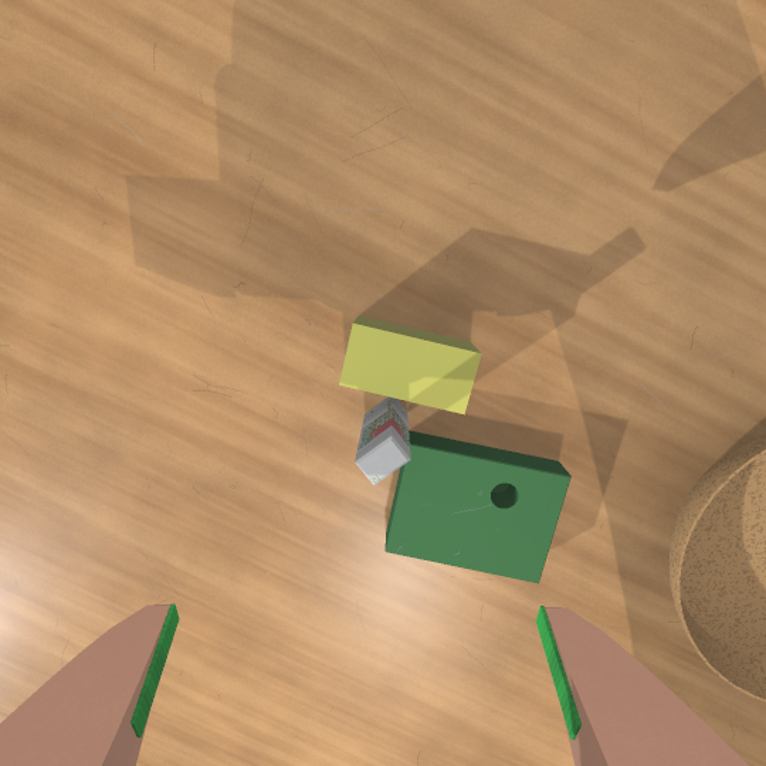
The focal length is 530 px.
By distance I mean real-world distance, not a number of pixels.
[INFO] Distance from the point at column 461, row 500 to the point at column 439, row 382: 51 mm
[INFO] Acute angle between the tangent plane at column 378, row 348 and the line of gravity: 90°
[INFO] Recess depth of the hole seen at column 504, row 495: 15 mm
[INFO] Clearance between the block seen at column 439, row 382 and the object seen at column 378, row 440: 5 mm
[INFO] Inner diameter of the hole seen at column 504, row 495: 11 mm
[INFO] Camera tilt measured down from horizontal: 77°
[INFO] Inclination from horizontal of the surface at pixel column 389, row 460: 1°
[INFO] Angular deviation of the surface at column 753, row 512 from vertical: 90°
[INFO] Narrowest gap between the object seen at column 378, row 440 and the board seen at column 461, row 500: 7 mm
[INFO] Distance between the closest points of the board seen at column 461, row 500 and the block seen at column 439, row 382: 18 mm
